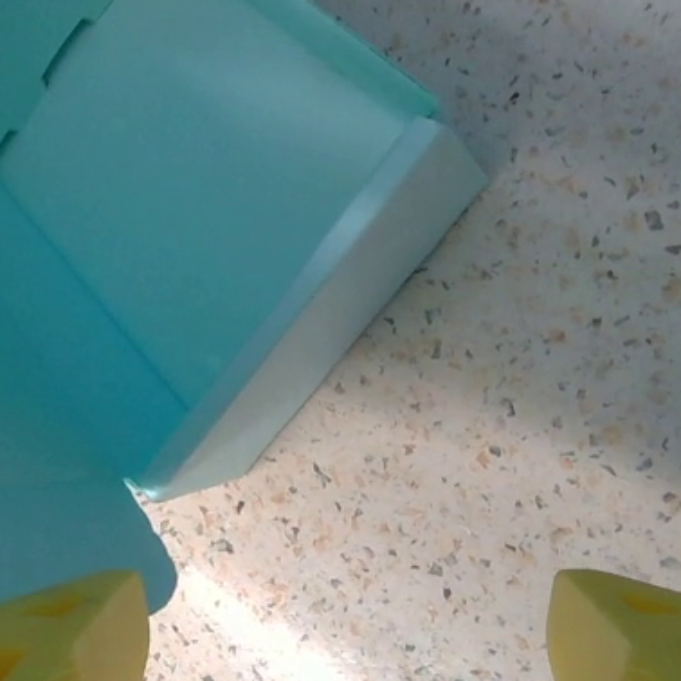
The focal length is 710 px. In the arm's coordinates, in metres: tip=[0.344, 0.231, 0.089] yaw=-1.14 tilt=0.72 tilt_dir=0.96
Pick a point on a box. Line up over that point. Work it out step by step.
Box: pixel (173, 209)
Where the gripper would land: (482, 535)
Error right in the image ~ -0.088 m
Error up in the image ~ 0.091 m
Image right, in the arm's axes = (cos(yaw), sin(yaw)) = (cos(-1.14), sin(-1.14)) = (0.418, -0.909)
Image up, in the arm's axes = (-sin(yaw), cos(yaw)) = (0.909, 0.418)
Move = error right * image right + error up * image up = -0.088 * (0.418, -0.909) + 0.091 * (0.909, 0.418) = (0.046, 0.118) m
Target = tip + move = (0.344, 0.231) + (0.046, 0.118) = (0.390, 0.349) m
Length of the move = sqrt(0.046**2 + 0.118**2) = 0.127 m
Already lined up (within 0.02 m)? 0.127 >= 0.02, so no
